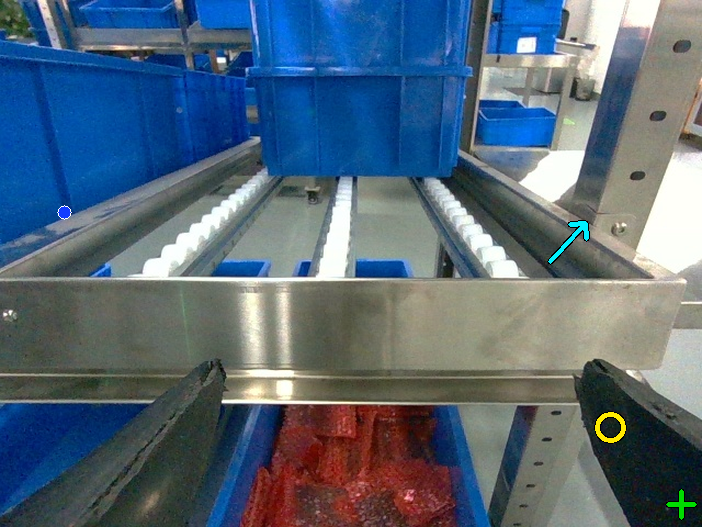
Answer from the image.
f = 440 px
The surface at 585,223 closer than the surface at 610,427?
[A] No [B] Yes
A
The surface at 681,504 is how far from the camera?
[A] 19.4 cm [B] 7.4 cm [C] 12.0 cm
B
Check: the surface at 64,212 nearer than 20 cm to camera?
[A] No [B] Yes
A
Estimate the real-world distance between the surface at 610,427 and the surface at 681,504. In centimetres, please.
1.7 cm
